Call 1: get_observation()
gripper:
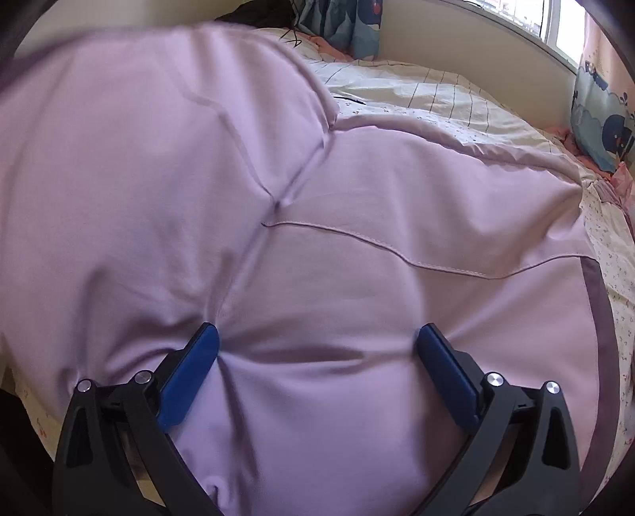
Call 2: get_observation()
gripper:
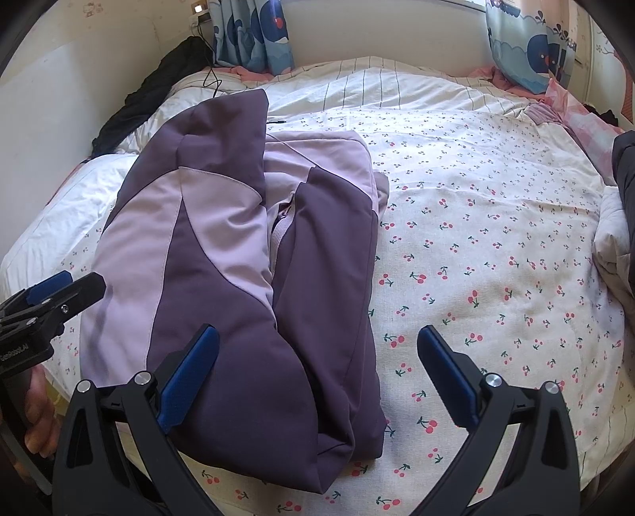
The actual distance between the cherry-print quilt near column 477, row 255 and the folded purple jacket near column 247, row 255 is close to 23.5 centimeters.
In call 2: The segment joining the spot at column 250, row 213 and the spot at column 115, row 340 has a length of 12.5 centimeters.
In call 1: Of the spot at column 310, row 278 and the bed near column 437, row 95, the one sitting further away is the bed near column 437, row 95.
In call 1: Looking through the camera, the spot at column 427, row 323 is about 11.0 centimeters away.
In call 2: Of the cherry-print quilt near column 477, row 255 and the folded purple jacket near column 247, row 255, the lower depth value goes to the folded purple jacket.
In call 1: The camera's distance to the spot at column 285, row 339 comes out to 11.0 centimeters.
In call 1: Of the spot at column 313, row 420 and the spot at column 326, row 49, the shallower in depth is the spot at column 313, row 420.
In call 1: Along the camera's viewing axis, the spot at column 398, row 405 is 8.8 centimeters out.
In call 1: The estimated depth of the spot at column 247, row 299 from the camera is 12.1 centimeters.
